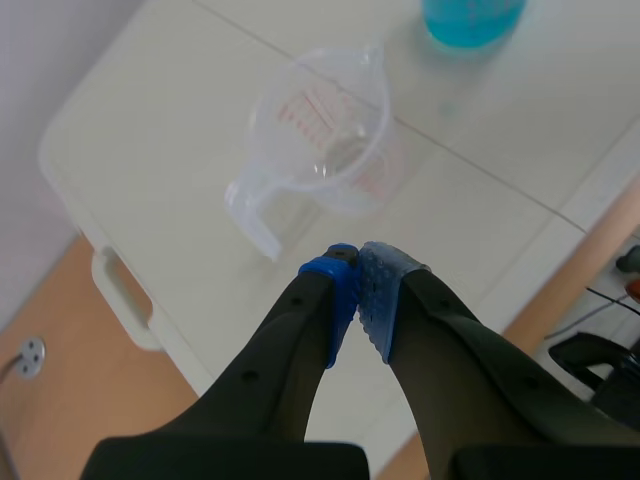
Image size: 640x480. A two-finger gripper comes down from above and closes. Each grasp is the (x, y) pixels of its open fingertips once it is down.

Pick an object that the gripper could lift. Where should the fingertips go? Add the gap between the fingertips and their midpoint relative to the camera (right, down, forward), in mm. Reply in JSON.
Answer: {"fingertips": [[237, 168], [294, 113]], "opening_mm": 62, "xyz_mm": [-45, -83, 304]}

